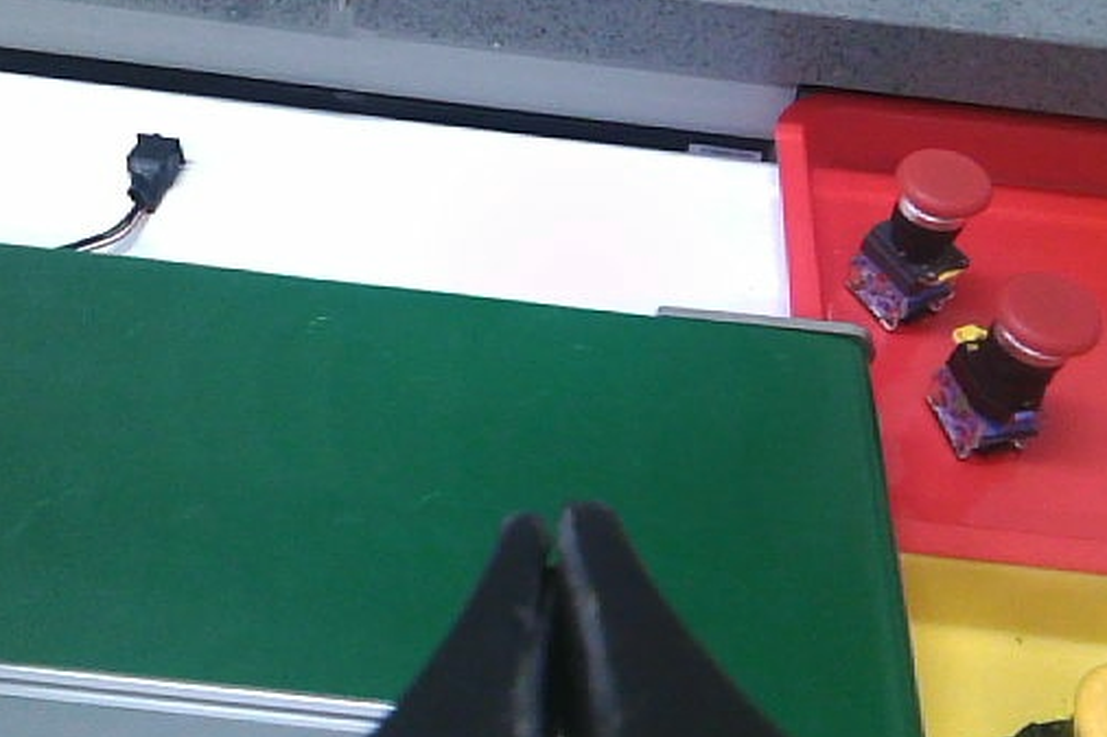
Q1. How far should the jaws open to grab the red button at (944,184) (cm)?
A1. 3.6

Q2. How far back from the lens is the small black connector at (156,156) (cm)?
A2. 50.7

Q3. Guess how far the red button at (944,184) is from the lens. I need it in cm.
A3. 43.4

